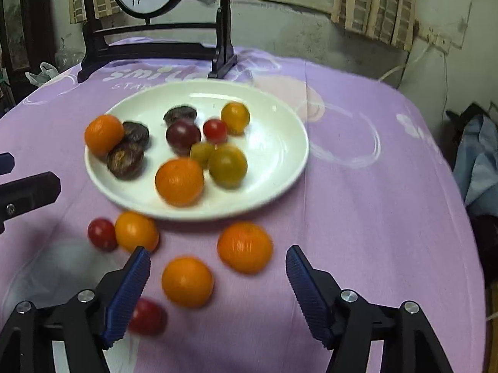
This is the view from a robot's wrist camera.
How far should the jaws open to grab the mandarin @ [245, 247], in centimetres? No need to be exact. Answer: 4 centimetres.
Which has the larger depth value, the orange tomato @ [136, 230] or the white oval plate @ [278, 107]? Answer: The white oval plate.
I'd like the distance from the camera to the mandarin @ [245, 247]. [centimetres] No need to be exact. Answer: 16 centimetres.
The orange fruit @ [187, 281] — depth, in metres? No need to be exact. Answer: 0.15 metres.
